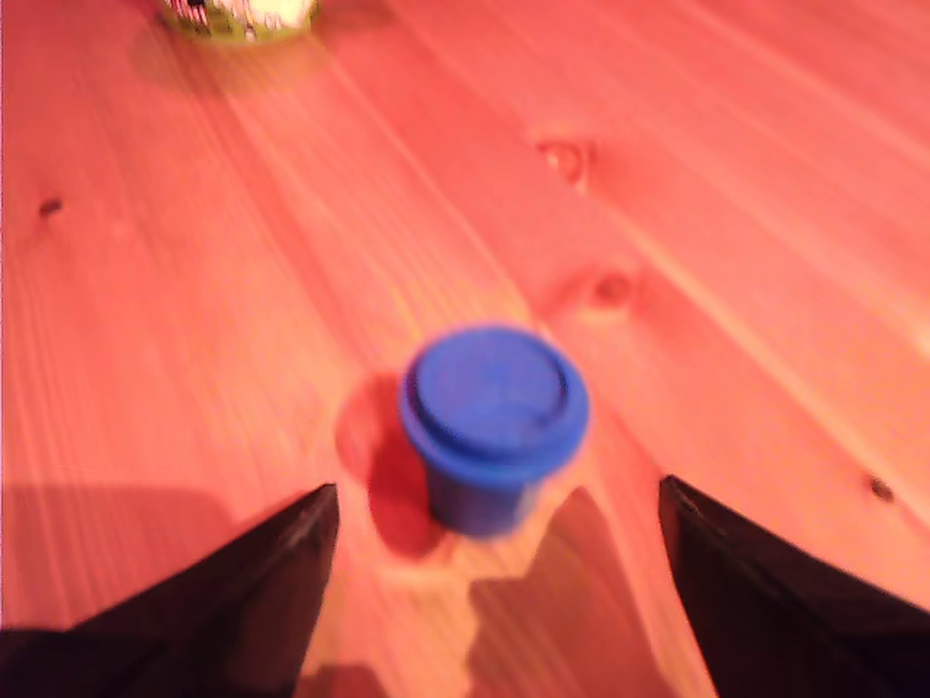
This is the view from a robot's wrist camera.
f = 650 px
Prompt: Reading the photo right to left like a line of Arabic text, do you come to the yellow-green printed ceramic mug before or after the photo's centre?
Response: After

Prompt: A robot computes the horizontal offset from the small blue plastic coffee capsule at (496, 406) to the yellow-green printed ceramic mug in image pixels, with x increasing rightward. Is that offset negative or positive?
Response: Negative

